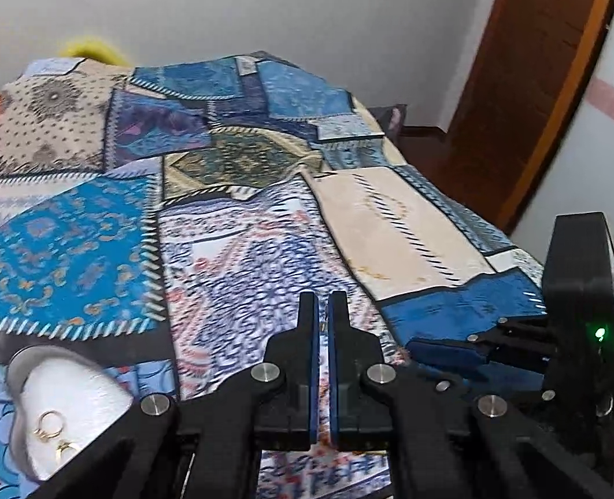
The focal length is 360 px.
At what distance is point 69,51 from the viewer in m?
0.998

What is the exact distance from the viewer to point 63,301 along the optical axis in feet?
0.831

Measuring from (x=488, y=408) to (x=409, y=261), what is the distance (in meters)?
0.282

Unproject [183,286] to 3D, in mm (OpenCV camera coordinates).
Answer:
(-109, 34, 300)

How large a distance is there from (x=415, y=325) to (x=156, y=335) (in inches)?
7.93

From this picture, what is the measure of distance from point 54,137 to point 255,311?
0.476 meters

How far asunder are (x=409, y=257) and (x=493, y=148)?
187.6cm

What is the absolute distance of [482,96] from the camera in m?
1.824

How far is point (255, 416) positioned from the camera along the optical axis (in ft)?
0.240

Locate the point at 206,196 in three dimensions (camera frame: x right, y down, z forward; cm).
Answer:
(-11.1, -5.7, 37.5)

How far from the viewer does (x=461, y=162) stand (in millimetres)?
2100

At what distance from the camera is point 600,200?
89.0cm

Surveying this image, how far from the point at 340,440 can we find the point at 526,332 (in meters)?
0.187

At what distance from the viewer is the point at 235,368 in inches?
8.38

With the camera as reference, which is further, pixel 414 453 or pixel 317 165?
pixel 317 165

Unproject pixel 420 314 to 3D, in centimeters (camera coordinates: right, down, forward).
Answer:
(8.9, 5.3, 26.9)

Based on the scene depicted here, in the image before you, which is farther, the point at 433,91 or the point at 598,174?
the point at 433,91

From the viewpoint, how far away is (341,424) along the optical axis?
2.81 inches

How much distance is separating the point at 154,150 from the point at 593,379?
2.092 feet

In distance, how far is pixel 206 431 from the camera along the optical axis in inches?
2.55

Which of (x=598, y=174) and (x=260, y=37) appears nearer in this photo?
(x=598, y=174)

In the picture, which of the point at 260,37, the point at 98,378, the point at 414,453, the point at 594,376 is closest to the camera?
the point at 414,453

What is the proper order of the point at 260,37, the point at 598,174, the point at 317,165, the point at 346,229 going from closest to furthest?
the point at 346,229 < the point at 317,165 < the point at 598,174 < the point at 260,37
